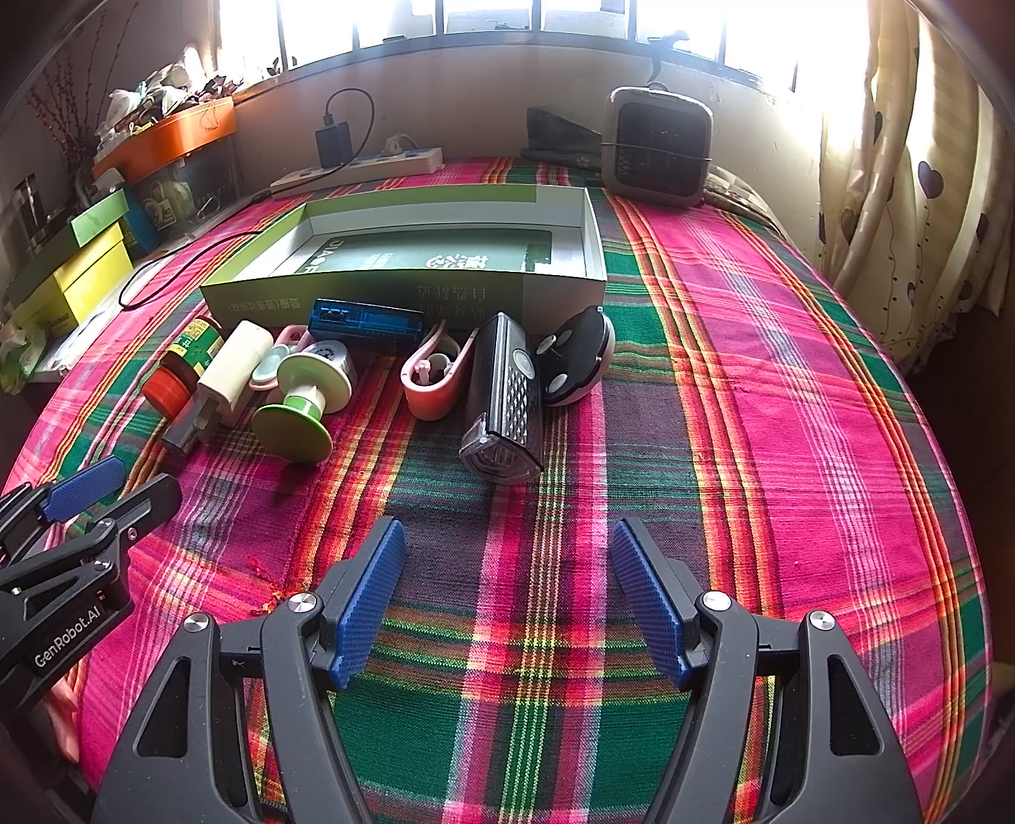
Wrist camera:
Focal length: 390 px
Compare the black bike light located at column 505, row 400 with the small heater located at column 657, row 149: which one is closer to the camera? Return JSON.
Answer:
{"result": "black bike light"}
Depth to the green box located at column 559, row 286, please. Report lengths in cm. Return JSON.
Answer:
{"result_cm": 16.5}
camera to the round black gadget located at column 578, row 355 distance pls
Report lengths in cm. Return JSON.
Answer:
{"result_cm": 14.6}
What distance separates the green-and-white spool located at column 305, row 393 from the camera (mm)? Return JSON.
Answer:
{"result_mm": 133}
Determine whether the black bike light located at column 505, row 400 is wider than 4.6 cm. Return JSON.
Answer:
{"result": false}
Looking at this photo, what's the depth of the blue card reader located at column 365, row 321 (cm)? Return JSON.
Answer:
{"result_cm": 15.9}
